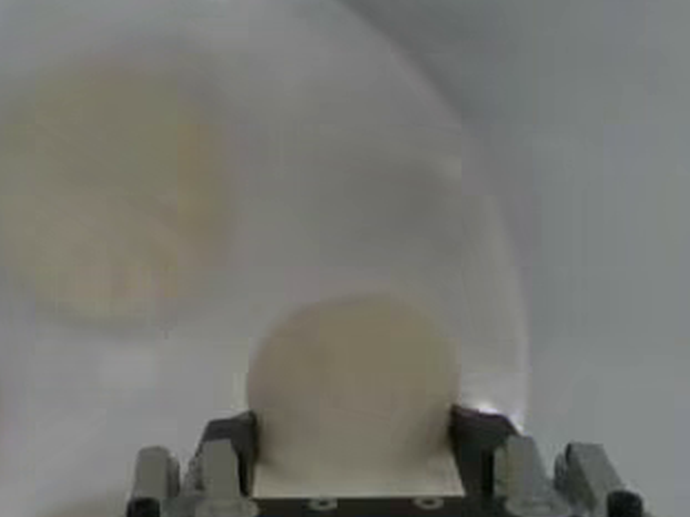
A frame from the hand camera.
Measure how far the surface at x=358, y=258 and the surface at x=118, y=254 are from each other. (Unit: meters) 0.089 m
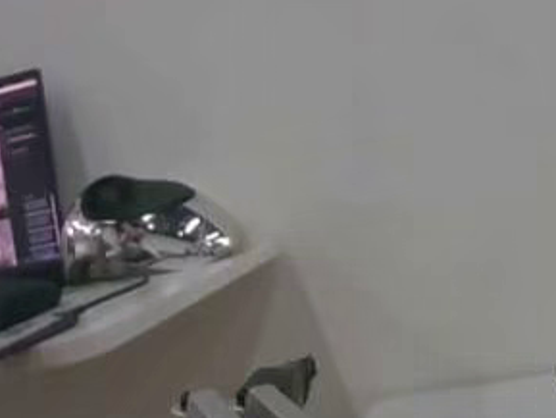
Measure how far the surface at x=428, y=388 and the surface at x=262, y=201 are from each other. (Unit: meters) 0.292 m
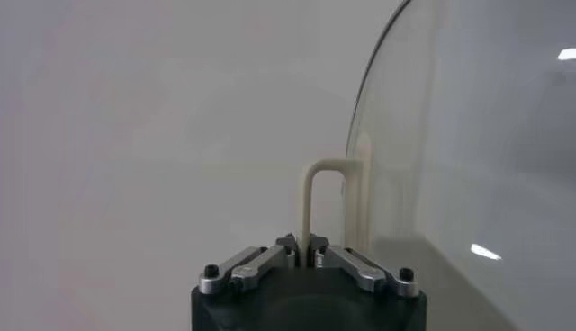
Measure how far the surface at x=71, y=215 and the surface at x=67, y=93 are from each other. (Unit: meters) 0.223 m
